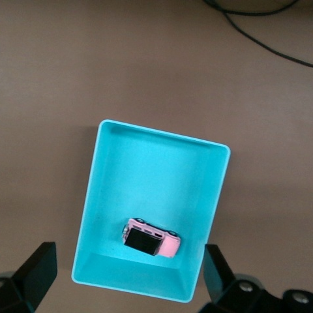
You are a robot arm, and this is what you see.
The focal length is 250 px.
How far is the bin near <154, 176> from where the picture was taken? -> 524 mm
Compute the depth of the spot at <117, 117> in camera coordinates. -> 498 mm
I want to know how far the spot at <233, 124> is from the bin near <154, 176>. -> 191 mm
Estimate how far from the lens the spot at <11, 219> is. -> 516 mm
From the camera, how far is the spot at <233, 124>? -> 511 mm
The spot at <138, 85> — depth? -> 494 mm
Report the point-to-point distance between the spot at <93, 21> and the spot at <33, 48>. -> 126 mm
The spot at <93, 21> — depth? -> 477 mm
